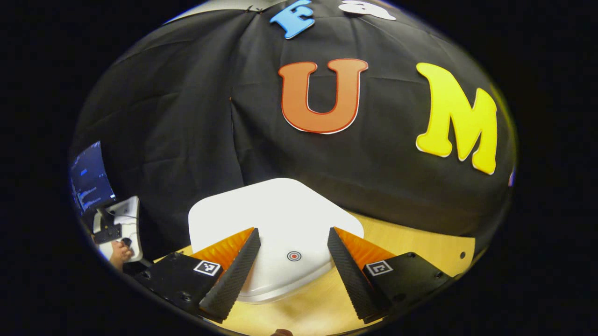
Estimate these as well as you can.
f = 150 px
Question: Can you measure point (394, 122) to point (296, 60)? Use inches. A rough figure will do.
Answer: 15 inches.

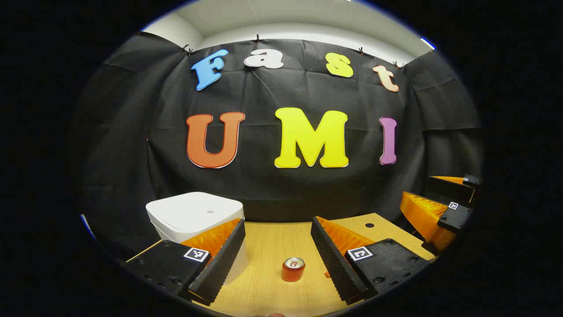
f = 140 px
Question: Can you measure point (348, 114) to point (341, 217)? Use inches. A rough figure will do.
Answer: 20 inches.

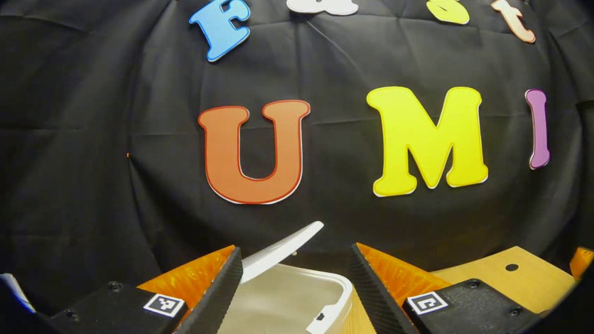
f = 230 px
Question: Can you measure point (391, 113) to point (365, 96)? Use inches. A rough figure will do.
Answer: 3 inches.

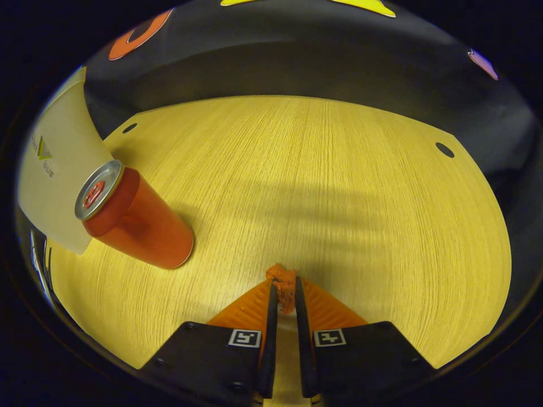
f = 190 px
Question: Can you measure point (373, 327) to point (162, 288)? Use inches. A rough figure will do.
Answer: 7 inches.

